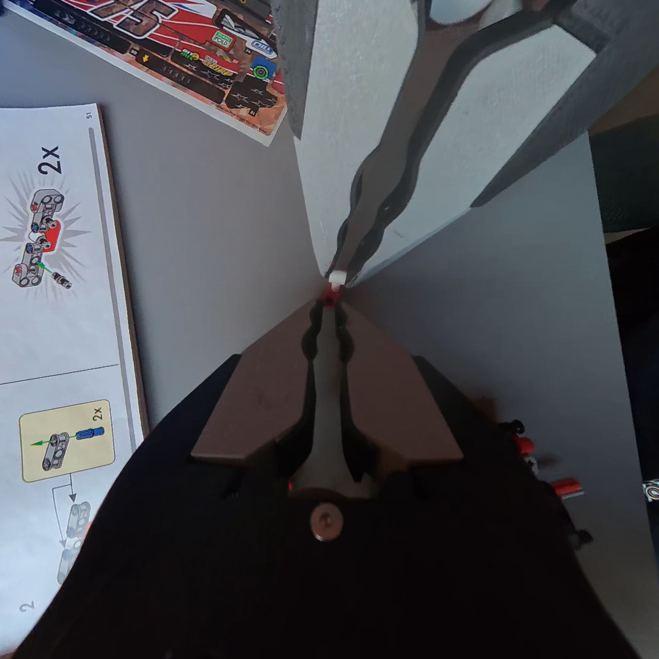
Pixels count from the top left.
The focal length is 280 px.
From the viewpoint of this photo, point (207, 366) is 0.143 meters away.
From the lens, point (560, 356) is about 0.173 meters away.
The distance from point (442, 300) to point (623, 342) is 0.198 meters.
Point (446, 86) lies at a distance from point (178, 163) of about 0.136 meters.
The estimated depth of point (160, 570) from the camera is 0.044 meters.
